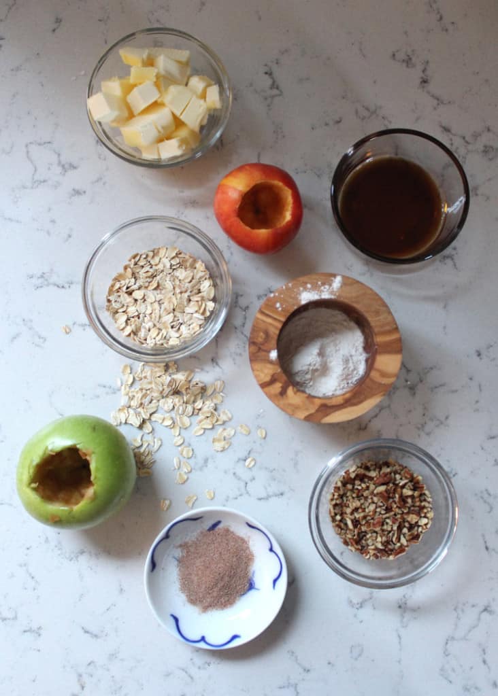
**Question:** What is the distance between the camera and the clear glass bowl located at column 416, row 551?
A. 2291 millimeters
B. 1257 millimeters
C. 690 millimeters
**Answer:** C

**Question:** How far off is the glass bowl of chopped pecans located at column 382, row 514 from whoever took this picture?
A. 386 millimeters
B. 677 millimeters
**Answer:** B

**Question:** What is the direct line distance between the clear glass bowl located at column 416, row 551 and the wooden bowl with flour located at column 325, row 348?
A. 165 millimeters
B. 310 millimeters
**Answer:** A

